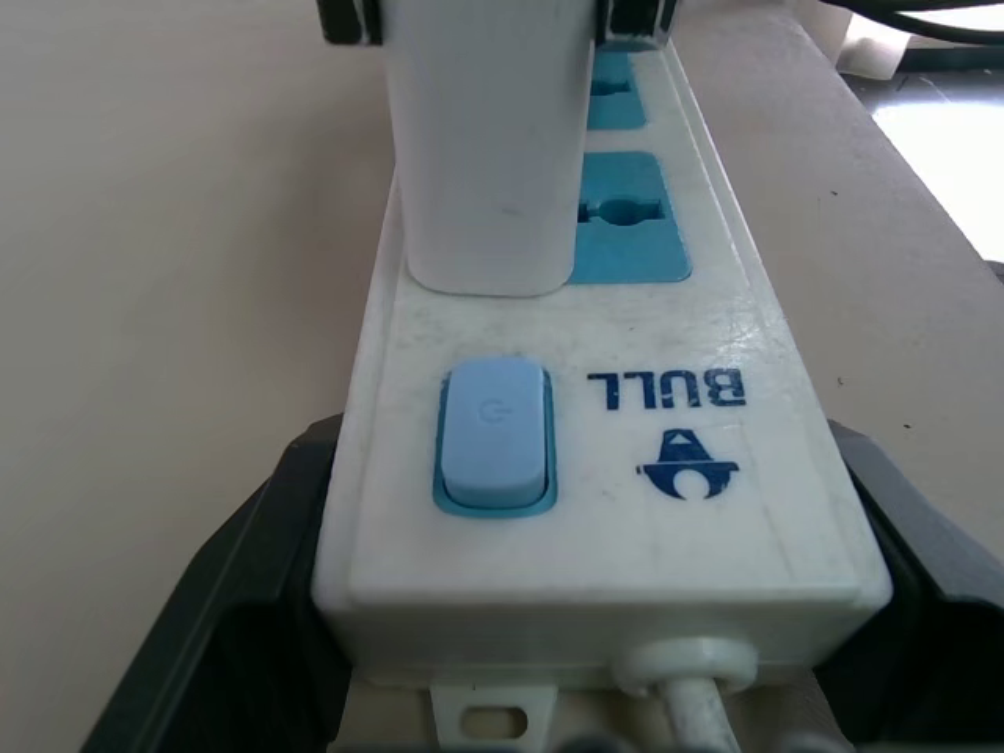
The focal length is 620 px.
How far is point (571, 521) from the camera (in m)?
0.063
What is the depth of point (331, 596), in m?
0.060
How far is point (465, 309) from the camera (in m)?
0.082
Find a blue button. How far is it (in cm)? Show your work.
Location: (493, 454)
Edge pixels: (441, 432), (545, 432)
Span in pixels = 545 - 441 = 104 px
Real span ≈ 1.1 cm
Distance = focal length * real span / span in pixels = 620 * 1.1 / 104 = 6.6 cm
